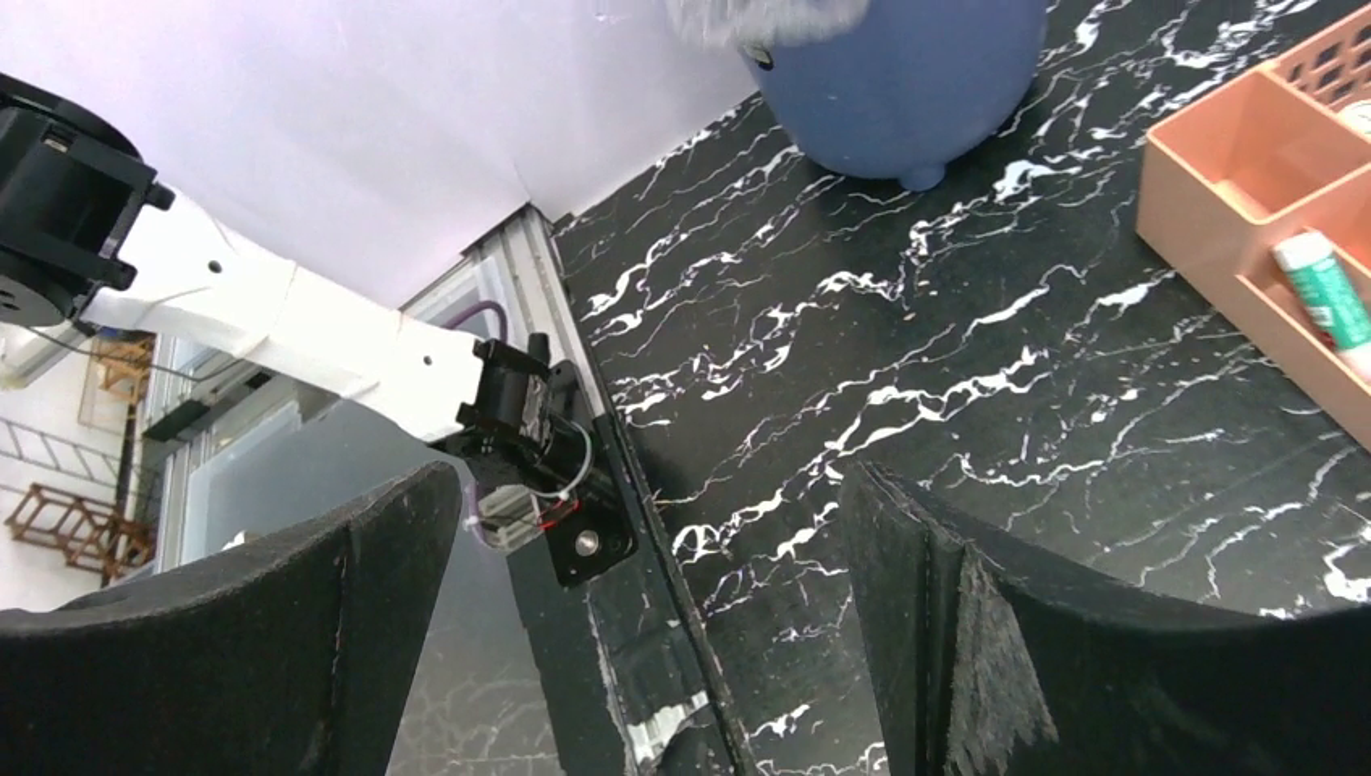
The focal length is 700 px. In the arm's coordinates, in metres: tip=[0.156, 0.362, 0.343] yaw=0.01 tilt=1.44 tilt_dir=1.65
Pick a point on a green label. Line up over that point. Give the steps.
Green label: pixel (1321, 282)
Where the gripper would land: (929, 683)
Offset right in the picture ≈ 0.231 m
Offset up in the picture ≈ 0.156 m
Picture right, in the arm's axes = (cos(yaw), sin(yaw)) = (cos(0.01), sin(0.01)) = (1.000, 0.010)
Picture up, in the arm's axes = (-sin(yaw), cos(yaw)) = (-0.010, 1.000)
Move = offset right · picture right + offset up · picture up = 0.231 · (1.000, 0.010) + 0.156 · (-0.010, 1.000) = (0.229, 0.158) m
Target = tip + move = (0.156, 0.362) + (0.229, 0.158) = (0.385, 0.520) m
Distance to move = √(0.229² + 0.158²) = 0.278 m
Lined up to begin with (within 0.02 m)? 0.278 ≥ 0.02, so no
